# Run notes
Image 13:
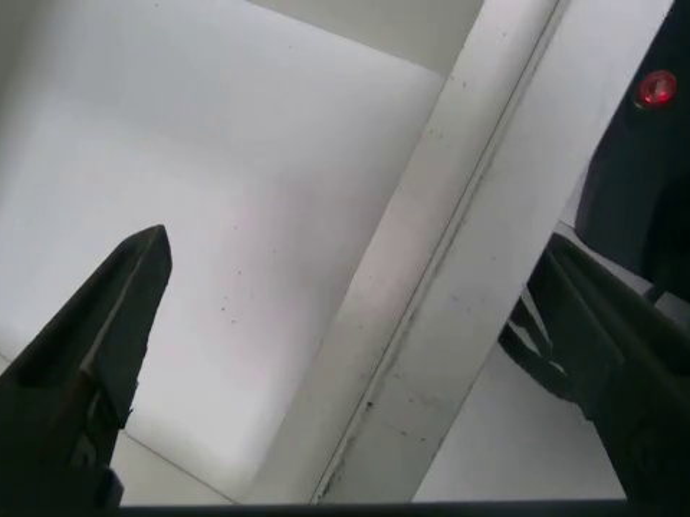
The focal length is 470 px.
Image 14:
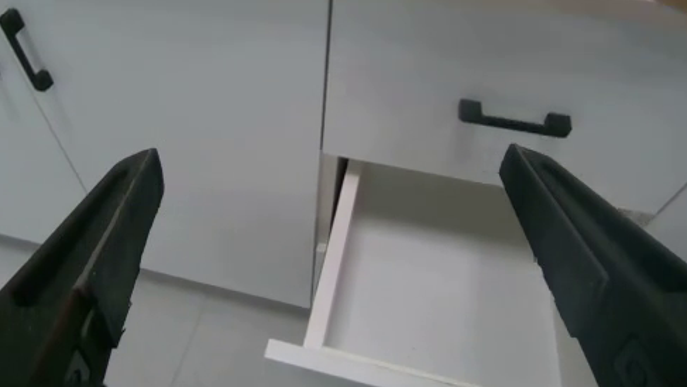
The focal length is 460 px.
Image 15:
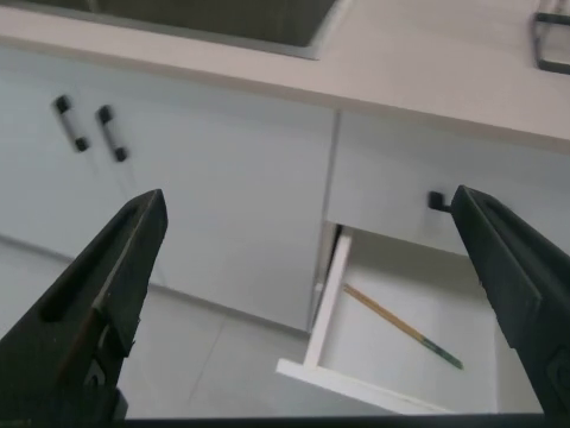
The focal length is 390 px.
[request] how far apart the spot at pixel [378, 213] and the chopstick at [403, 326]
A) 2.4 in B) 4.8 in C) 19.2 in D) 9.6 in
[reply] D
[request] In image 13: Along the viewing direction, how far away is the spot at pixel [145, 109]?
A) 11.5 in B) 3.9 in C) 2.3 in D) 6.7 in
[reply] A
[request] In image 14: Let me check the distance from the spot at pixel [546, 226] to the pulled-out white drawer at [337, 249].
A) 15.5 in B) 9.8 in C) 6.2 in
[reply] A
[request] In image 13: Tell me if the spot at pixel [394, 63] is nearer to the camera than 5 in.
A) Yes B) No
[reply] B
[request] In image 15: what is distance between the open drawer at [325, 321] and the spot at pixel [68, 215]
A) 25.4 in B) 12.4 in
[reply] A
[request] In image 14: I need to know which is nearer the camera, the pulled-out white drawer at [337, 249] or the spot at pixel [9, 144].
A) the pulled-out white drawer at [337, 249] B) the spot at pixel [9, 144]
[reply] A
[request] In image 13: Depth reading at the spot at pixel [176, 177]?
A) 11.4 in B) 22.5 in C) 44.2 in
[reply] A
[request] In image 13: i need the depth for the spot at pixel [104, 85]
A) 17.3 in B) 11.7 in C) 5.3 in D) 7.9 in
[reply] B
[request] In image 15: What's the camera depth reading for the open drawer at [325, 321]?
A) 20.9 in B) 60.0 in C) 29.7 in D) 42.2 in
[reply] A
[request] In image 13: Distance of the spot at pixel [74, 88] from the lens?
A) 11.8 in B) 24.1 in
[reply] A
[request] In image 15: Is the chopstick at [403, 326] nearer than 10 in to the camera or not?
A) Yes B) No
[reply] B
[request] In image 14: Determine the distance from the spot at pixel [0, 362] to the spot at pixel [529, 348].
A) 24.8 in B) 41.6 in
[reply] A
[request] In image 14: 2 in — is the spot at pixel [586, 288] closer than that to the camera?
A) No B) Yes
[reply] A
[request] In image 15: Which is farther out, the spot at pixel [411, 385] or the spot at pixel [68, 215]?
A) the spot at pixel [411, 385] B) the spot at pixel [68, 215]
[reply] B
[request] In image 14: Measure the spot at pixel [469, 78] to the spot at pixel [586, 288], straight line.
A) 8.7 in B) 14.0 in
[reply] B
